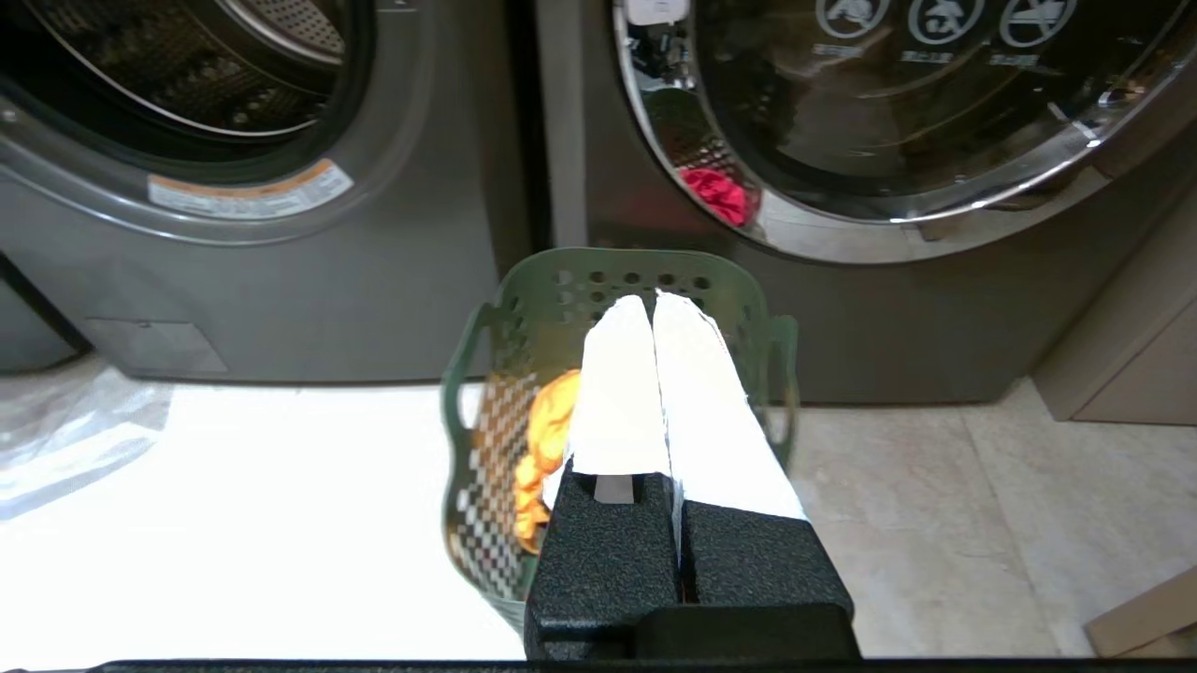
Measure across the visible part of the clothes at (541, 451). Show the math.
Real size ≈ 20.3 cm
Edges: (520, 541), (560, 375)
Size in the image = sqrt((560 - 520)^2 + (541 - 375)^2) = 171 px
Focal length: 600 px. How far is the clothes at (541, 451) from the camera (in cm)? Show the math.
Distance from the camera = focal length * real size / size in the image = 600 * 20.3 / 171 = 71.2 cm
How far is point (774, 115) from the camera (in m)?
0.554
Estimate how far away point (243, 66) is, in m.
1.016
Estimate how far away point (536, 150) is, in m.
0.668
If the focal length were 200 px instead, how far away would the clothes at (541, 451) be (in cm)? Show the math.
Distance from the camera = focal length * real size / size in the image = 200 * 20.3 / 171 = 23.7 cm
